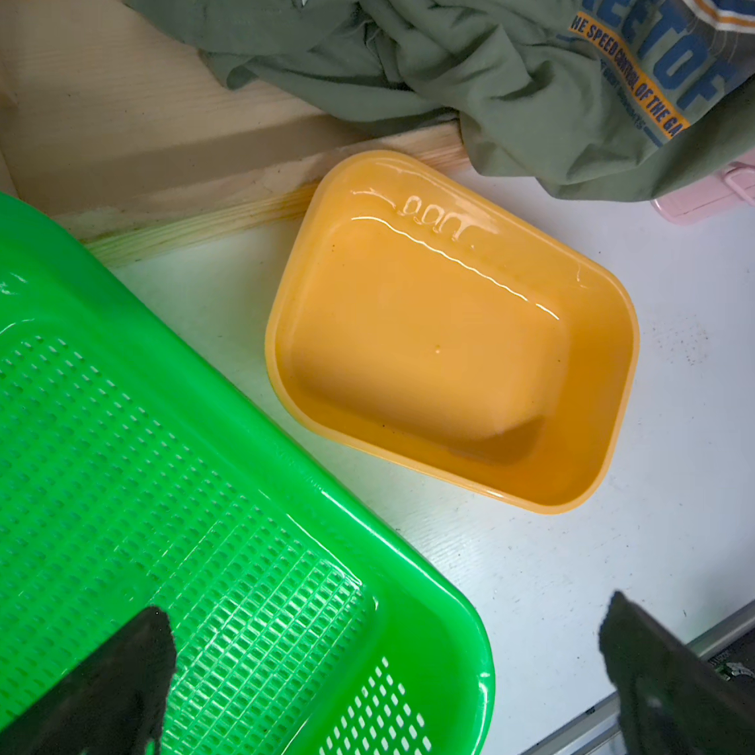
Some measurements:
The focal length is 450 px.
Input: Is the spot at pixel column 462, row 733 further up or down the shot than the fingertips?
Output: down
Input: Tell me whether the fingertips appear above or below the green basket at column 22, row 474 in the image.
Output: below
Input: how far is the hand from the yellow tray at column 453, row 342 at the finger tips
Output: 26 centimeters
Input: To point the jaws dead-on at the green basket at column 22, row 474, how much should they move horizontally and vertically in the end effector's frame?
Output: left: 22 centimeters / down: 8 centimeters
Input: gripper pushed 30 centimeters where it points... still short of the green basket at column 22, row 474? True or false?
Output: false
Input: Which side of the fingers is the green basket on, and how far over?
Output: left: 22 centimeters
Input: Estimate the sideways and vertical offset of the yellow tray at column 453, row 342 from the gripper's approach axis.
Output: right: 5 centimeters / down: 4 centimeters
